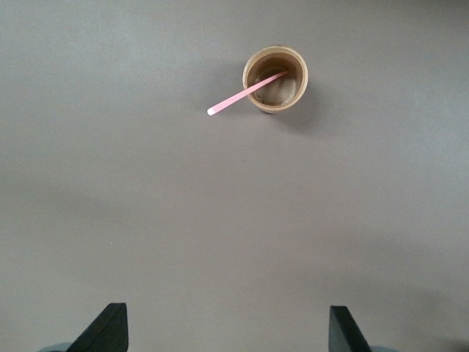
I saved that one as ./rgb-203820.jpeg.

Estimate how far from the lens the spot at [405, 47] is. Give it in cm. 52.6 cm from the camera.
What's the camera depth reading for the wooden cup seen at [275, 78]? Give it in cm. Its depth is about 50.0 cm.
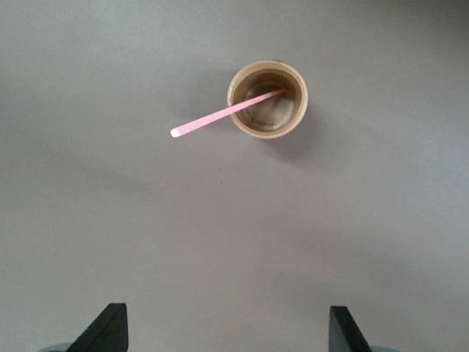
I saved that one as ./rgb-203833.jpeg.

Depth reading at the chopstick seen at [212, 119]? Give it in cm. Approximately 32.8 cm.
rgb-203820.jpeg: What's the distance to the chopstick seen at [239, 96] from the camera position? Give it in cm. About 41.6 cm.
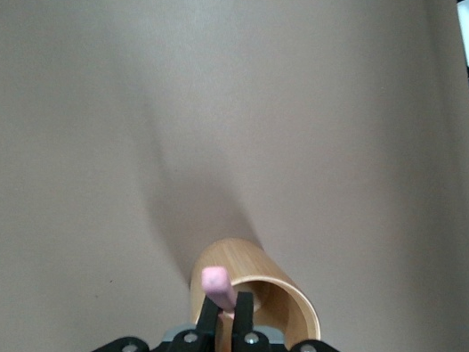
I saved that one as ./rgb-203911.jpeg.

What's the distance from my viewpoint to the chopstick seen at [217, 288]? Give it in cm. That's 12.9 cm.
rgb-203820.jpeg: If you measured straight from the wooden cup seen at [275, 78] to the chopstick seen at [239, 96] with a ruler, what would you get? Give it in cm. ~11.0 cm
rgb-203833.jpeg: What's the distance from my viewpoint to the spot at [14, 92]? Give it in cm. It's roughly 50.4 cm from the lens.
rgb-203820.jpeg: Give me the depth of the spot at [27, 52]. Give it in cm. That's 58.6 cm.
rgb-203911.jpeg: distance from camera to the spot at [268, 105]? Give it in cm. Estimated at 32.6 cm.
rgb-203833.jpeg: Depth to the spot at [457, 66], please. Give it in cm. Depth: 44.4 cm.
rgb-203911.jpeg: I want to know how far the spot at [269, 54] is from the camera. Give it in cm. Its depth is about 32.5 cm.
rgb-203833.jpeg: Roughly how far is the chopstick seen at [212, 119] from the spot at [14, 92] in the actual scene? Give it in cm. Straight line: 34.5 cm.
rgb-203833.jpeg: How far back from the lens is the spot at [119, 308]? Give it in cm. Roughly 14.4 cm from the viewpoint.
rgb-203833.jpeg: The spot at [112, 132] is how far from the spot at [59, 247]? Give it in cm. Around 19.8 cm.
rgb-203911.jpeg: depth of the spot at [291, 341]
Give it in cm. Maybe 24.7 cm.
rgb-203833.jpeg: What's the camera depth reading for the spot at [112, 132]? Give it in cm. 50.0 cm or so.
